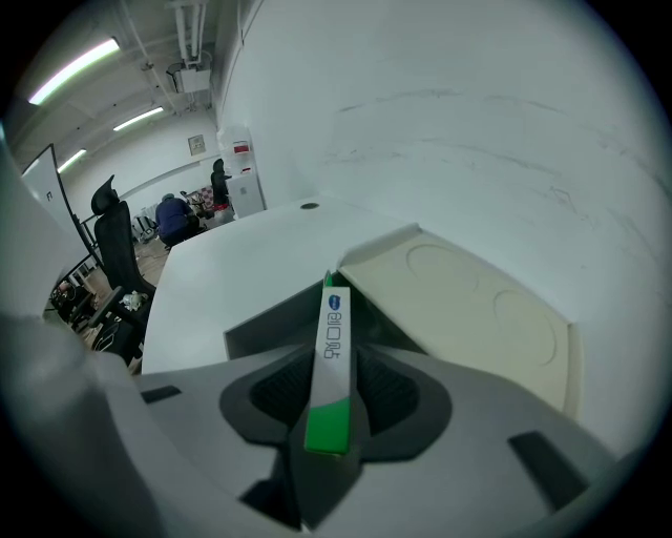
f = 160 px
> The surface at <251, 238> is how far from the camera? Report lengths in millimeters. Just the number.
363
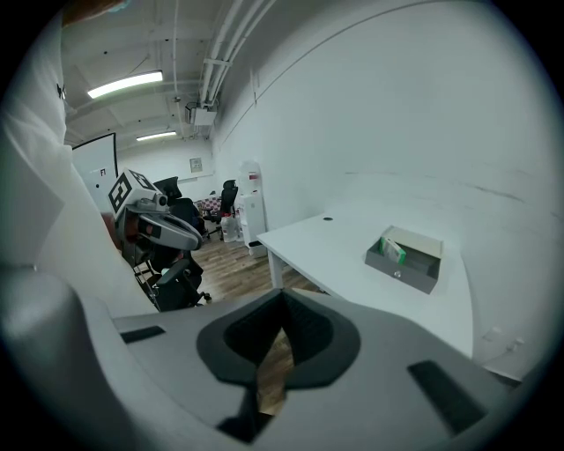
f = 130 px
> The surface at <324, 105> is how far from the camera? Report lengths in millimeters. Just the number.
730
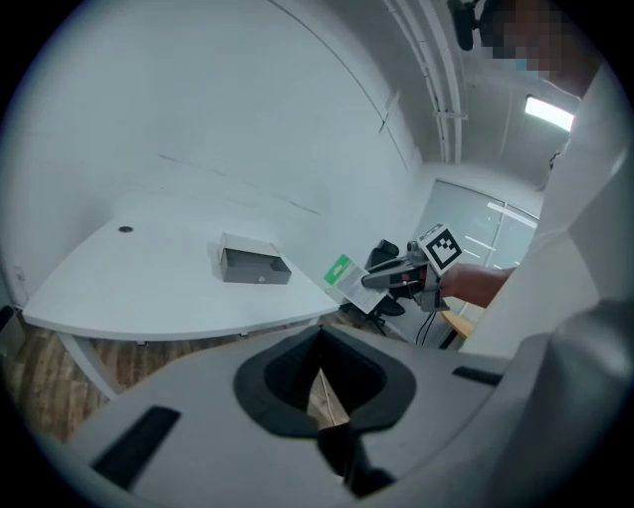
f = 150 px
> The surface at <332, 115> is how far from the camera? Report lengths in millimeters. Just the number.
756
